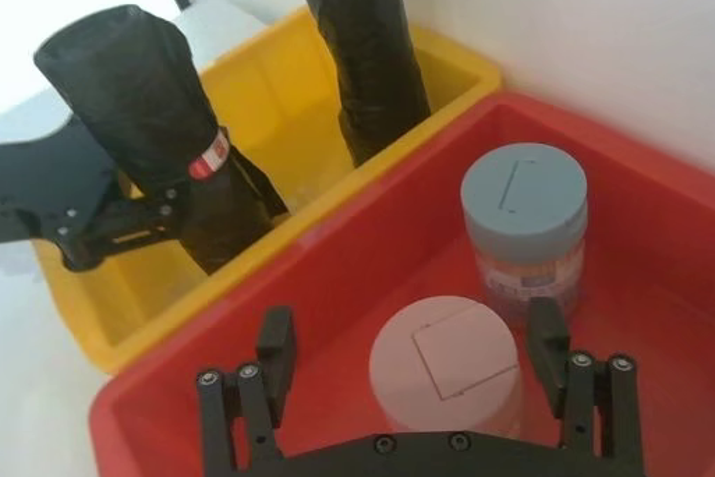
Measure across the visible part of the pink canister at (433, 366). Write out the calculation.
Physical span ≈ 4.9 cm
Endpoints: (370, 366), (519, 366)
Span in the image = 519 - 370 = 149 px
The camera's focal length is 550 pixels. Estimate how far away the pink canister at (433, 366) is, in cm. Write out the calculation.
Distance from the camera = focal length × physical span / span in the image = 550 × 4.9 / 149 = 18.1 cm
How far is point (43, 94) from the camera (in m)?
0.55
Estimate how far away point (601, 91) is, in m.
0.26
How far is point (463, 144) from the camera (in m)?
0.27
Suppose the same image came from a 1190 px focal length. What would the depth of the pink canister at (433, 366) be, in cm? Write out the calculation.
Distance from the camera = focal length × physical span / span in the image = 1190 × 4.9 / 149 = 39.1 cm
